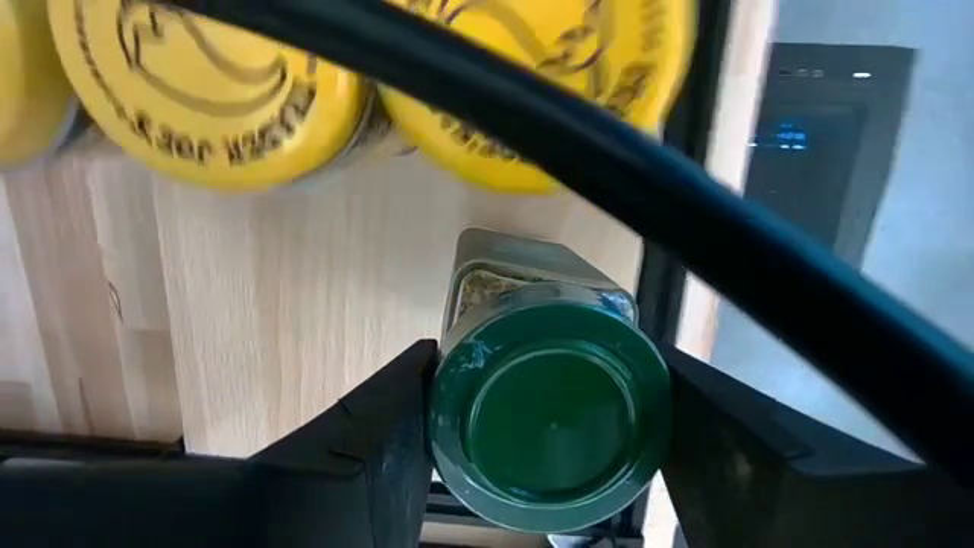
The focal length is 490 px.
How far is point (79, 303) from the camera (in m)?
0.266
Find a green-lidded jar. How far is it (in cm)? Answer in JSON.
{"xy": [548, 413], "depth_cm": 8.7}
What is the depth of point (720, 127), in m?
0.202
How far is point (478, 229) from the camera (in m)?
0.184
